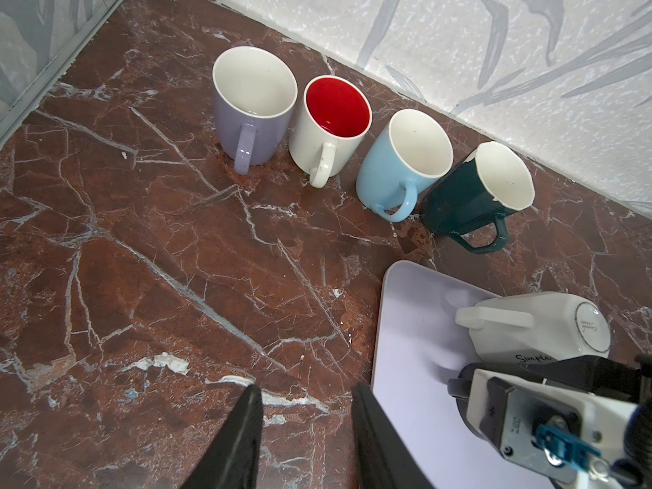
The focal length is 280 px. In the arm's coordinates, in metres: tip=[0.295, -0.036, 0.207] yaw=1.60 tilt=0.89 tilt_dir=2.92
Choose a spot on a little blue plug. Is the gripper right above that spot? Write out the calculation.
Little blue plug: pixel (556, 439)
Spot straight below the gripper: (243, 377)
Error right in the picture ≈ 0.128 m
Error up in the picture ≈ -0.020 m
Picture right, in the arm's axes = (cos(yaw), sin(yaw)) = (cos(1.60), sin(1.60)) = (-0.029, 1.000)
Picture up, in the arm's axes = (-sin(yaw), cos(yaw)) = (-1.000, -0.029)
Move = error right · picture right + error up · picture up = 0.128 · (-0.029, 1.000) + (-0.020) · (-1.000, -0.029) = (0.016, 0.129) m
New position = tip + move = (0.295, -0.036) + (0.016, 0.129) = (0.311, 0.093) m
Distance to move = √(0.016² + 0.129²) = 0.130 m
Lined up (within 0.02 m)? 0.130 ≥ 0.02, so no
